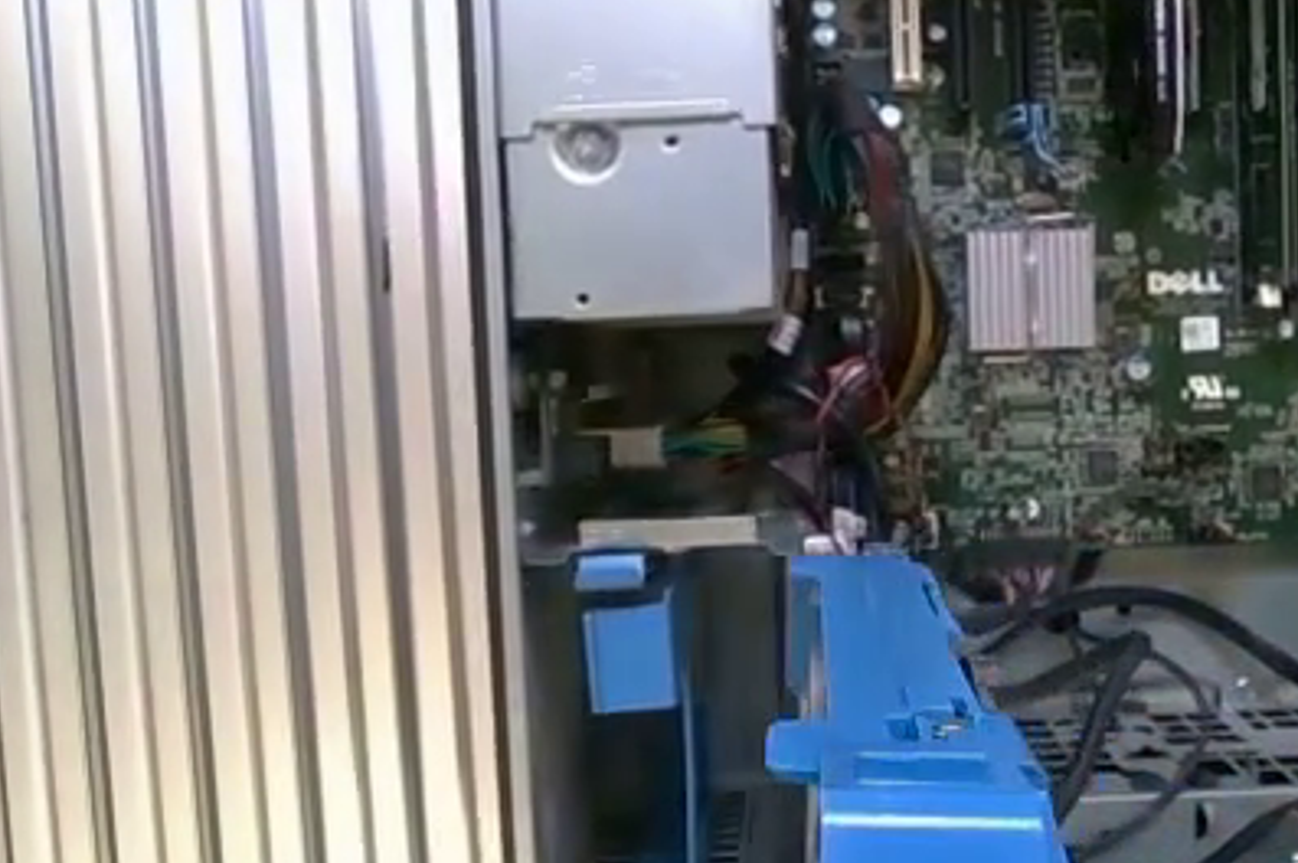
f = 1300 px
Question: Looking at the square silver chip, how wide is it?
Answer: ~1.7 inches

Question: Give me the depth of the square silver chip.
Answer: ~17.8 inches

